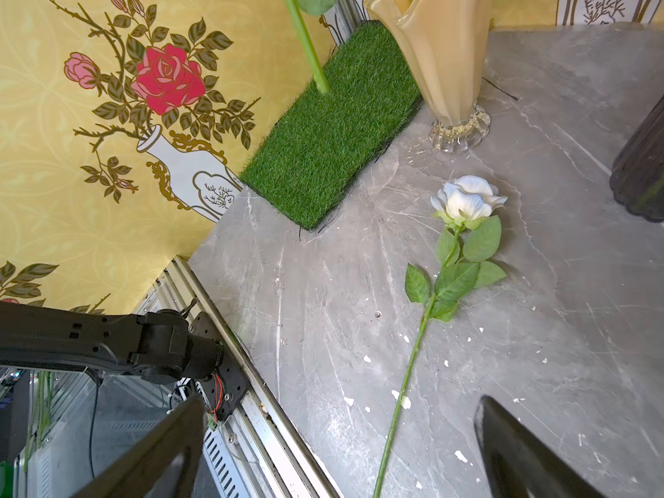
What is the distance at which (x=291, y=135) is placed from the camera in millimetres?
673

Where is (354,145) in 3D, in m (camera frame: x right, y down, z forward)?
(0.045, -0.189, 0.551)

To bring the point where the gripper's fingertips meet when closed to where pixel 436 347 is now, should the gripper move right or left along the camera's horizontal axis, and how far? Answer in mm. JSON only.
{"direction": "right", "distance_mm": 127}

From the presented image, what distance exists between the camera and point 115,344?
1.172 feet

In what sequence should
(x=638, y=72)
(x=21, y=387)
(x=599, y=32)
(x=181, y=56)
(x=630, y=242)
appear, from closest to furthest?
(x=630, y=242) < (x=638, y=72) < (x=599, y=32) < (x=181, y=56) < (x=21, y=387)

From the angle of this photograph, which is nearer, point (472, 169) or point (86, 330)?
point (86, 330)

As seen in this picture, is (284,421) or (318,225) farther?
(318,225)

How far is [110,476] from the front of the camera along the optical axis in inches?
2.46

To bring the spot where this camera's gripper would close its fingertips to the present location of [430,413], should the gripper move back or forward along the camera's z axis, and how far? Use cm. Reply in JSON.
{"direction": "forward", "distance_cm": 22.3}

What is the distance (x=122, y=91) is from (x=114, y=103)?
0.080 feet

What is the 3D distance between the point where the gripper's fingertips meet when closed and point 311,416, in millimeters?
326

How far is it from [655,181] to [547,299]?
140 millimetres

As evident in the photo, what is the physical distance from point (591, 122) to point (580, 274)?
207 millimetres

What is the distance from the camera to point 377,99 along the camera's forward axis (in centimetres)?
57.5

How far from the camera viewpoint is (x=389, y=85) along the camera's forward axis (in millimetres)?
573

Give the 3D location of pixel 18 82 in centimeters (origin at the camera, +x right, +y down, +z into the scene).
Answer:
(-47.8, -23.6, 43.4)

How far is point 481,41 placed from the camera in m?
0.314

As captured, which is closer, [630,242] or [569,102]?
[630,242]

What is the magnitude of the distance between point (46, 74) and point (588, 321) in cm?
80.1

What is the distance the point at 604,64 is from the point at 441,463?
544mm

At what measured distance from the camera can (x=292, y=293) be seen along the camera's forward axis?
18.89 inches

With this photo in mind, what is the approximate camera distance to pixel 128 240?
61.8 centimetres

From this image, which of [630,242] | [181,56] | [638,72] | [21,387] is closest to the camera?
[630,242]

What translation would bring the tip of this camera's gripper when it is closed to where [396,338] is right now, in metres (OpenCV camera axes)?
(0.084, 0.060, 0.276)

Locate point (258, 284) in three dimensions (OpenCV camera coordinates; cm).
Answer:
(-13.7, 6.2, 52.7)

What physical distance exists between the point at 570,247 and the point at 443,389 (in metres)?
0.214

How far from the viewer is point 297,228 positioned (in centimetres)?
53.9
